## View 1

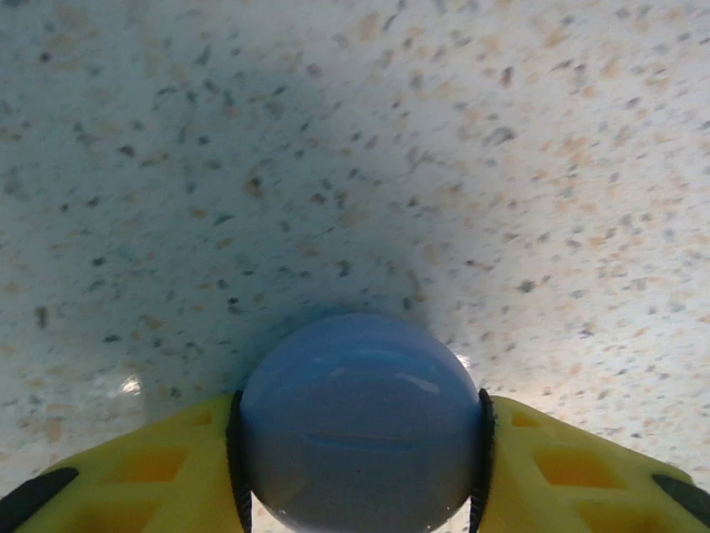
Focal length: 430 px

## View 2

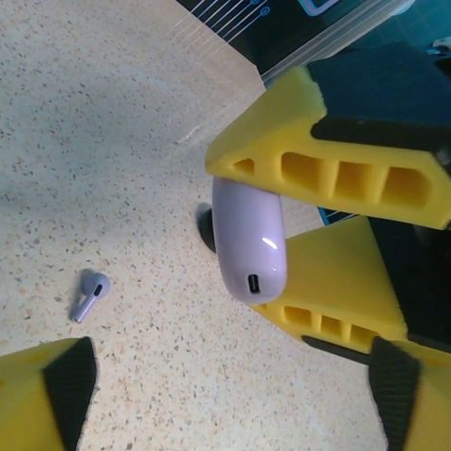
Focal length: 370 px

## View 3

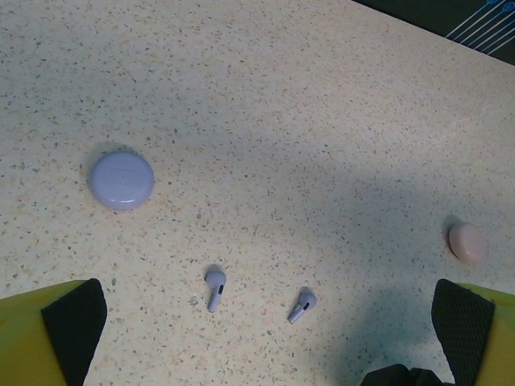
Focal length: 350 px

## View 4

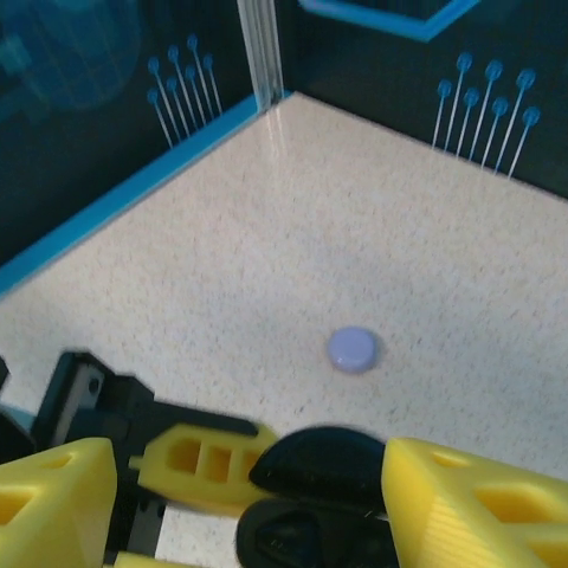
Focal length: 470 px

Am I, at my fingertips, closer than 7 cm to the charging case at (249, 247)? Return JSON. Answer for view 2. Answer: {"estimate": true}
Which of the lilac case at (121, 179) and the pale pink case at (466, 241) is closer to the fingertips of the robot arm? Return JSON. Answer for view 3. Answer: {"estimate": "lilac case"}
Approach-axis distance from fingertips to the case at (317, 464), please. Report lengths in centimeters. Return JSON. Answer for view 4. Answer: {"estimate_cm": 3.1}
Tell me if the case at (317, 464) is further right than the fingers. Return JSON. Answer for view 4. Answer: {"estimate": true}
